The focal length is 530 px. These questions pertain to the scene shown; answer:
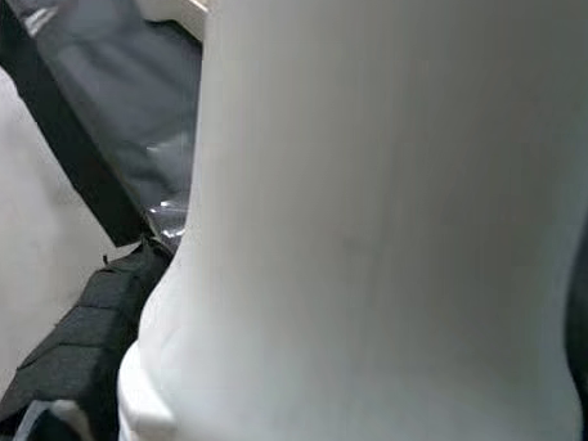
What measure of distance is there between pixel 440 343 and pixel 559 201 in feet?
0.072

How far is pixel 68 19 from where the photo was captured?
0.487 m

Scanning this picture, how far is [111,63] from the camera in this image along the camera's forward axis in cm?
38.6

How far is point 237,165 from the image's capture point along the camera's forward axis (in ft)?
0.214

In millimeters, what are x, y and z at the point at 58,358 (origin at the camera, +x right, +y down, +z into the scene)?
(-31, 18, 69)

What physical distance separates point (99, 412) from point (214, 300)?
0.022m

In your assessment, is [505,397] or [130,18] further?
[130,18]

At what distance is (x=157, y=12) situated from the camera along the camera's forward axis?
43.4 cm

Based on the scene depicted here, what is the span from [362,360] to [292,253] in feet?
0.046

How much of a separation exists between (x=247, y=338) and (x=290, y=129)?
25 millimetres

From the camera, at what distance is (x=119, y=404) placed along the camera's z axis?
0.068 m

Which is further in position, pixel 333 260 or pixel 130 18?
pixel 130 18

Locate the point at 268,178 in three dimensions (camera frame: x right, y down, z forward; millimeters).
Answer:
(-3, -5, 62)

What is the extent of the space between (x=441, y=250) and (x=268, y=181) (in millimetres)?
21

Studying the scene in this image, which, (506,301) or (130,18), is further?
(130,18)

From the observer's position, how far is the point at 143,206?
0.841 ft

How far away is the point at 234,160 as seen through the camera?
0.215 feet

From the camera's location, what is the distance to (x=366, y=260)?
0.188ft

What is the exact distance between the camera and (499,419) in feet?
0.205

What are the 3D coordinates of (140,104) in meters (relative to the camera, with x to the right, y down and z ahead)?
(-0.098, -0.074, 0.327)

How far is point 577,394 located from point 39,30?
563 millimetres
